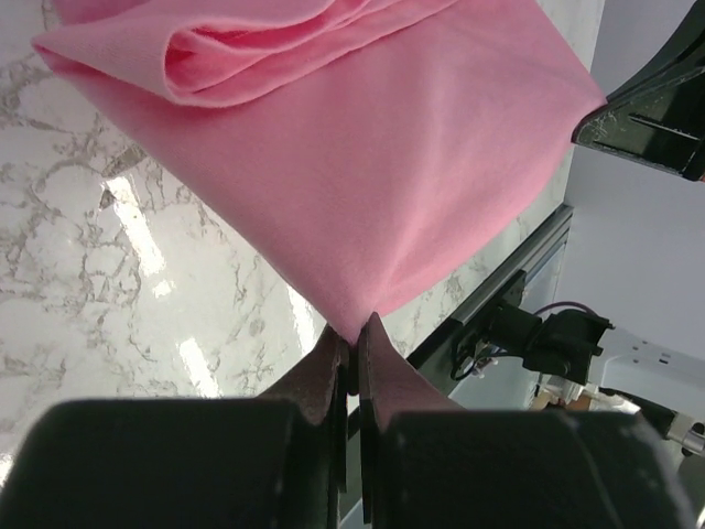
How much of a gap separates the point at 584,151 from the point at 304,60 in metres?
0.671

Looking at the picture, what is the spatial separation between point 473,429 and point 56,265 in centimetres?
20.4

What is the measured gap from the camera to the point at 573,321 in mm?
550

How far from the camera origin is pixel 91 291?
0.198 m

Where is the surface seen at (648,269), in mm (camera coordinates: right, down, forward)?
(502, 6, 742)

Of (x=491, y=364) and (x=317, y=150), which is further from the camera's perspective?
(x=491, y=364)

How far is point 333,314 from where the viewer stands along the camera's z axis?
0.424ft

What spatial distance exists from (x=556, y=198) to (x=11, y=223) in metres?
0.693

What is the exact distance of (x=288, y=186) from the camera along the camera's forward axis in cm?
15.1

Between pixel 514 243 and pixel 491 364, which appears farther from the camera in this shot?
pixel 491 364

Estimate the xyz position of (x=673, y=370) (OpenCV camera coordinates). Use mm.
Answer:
(344, 114, 467)

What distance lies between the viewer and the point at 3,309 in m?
0.174

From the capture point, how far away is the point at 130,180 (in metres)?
0.194

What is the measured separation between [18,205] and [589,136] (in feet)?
0.962

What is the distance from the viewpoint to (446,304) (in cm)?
50.5

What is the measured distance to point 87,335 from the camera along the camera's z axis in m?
0.203

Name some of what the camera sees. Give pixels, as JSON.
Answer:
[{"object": "pink cloth", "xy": [419, 165]}]

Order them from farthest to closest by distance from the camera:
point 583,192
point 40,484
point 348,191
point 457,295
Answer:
1. point 583,192
2. point 457,295
3. point 348,191
4. point 40,484
